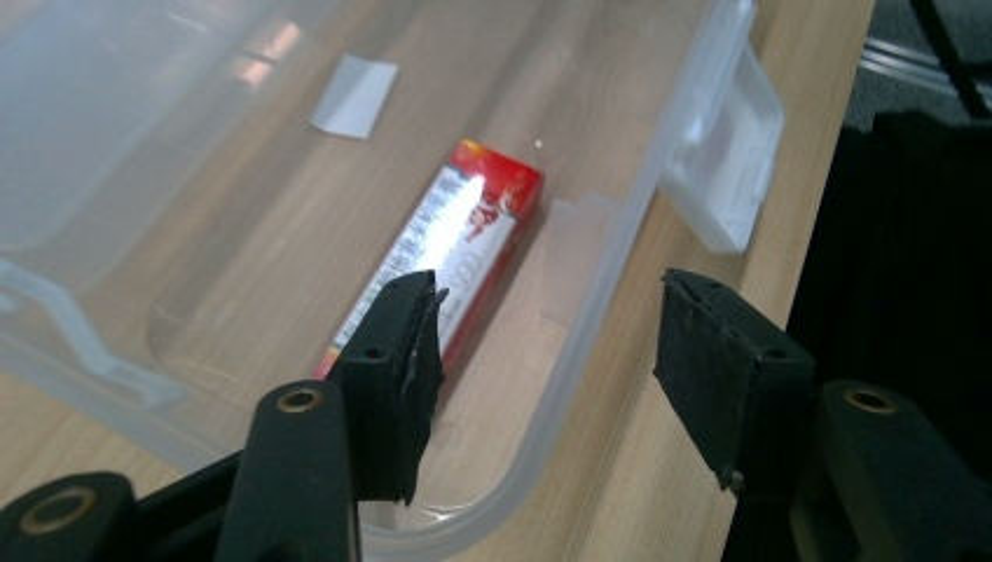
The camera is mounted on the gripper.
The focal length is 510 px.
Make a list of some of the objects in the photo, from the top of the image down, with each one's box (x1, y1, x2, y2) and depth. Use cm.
1. clear plastic container: [0, 0, 774, 560], 24.2 cm
2. white paper piece: [311, 54, 398, 140], 27.4 cm

